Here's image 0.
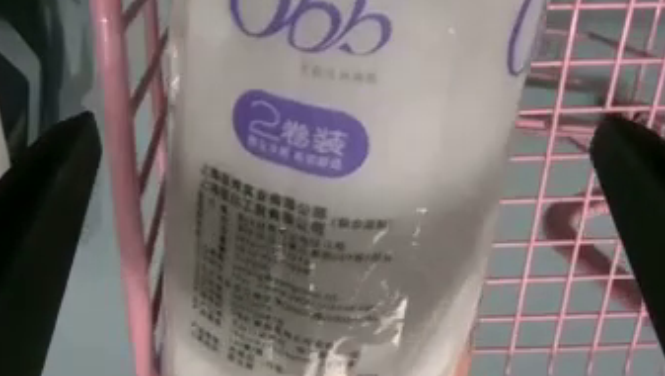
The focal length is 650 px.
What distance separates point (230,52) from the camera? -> 0.110 meters
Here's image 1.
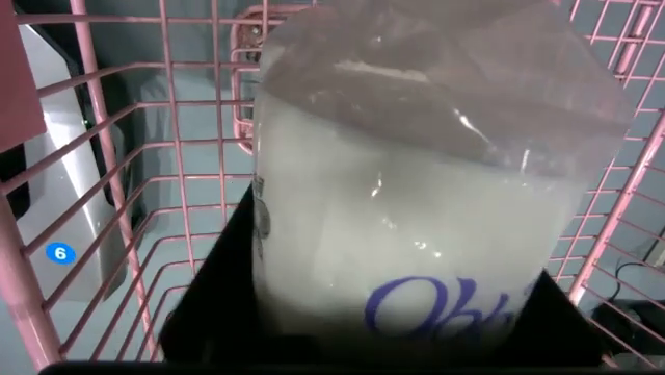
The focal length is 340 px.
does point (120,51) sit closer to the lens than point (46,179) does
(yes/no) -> No
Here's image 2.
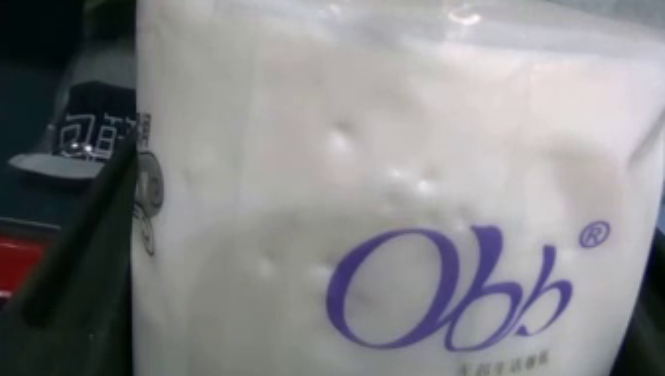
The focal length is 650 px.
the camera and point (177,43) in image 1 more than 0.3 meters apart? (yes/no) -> Yes
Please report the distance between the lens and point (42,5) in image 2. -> 0.463 meters
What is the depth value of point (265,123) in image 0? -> 0.112 meters
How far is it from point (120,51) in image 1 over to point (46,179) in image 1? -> 0.302 meters
